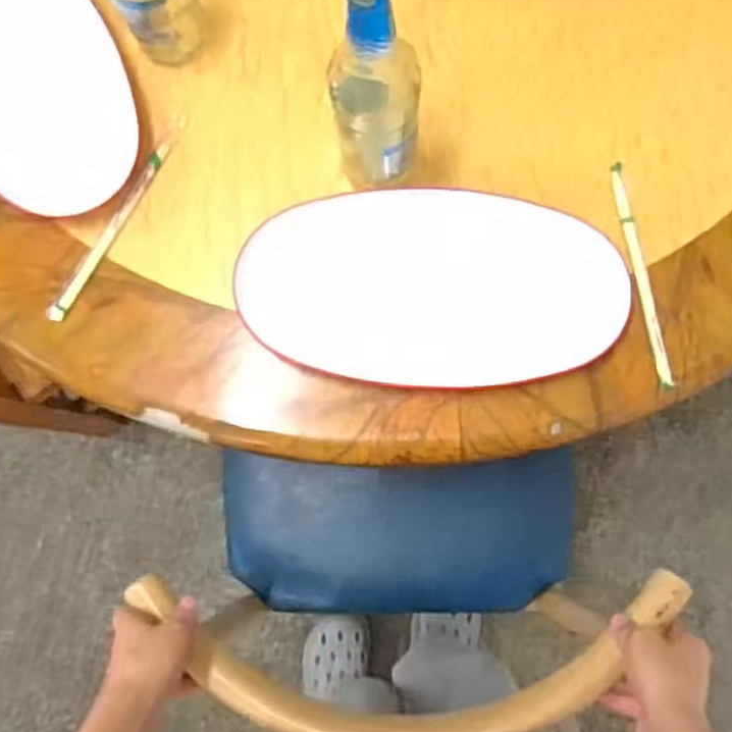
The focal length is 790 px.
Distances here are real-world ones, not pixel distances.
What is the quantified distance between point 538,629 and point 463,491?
1.567ft

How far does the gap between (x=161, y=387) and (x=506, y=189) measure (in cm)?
37.3

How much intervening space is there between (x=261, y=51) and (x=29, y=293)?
0.324 m

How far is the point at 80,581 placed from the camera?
147.5 centimetres

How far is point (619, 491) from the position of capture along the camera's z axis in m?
1.435

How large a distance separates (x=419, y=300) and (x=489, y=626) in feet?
2.899

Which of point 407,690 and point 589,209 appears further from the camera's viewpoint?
point 407,690

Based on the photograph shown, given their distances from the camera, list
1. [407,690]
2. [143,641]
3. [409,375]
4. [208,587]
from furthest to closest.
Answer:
[208,587] → [407,690] → [409,375] → [143,641]

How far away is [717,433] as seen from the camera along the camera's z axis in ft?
4.763

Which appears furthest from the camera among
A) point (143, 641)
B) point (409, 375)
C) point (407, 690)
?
point (407, 690)

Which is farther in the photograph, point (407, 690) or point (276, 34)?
point (407, 690)

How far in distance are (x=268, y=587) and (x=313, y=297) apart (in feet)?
1.556

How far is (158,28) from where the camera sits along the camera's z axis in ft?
2.333

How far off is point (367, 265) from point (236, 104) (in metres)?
0.212

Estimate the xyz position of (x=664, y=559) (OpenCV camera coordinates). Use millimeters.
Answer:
(535, 345, 1424)

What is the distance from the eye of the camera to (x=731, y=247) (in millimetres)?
729

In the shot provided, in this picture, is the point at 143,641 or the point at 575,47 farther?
the point at 575,47

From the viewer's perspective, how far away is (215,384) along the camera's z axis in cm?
73.3

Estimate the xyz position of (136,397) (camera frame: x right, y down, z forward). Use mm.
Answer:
(-210, 27, 731)

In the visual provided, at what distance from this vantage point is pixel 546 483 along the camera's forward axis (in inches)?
41.97

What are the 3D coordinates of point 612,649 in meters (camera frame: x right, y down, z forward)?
(0.207, 0.237, 0.673)

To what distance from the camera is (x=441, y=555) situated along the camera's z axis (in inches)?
42.78

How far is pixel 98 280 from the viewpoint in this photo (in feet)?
2.435
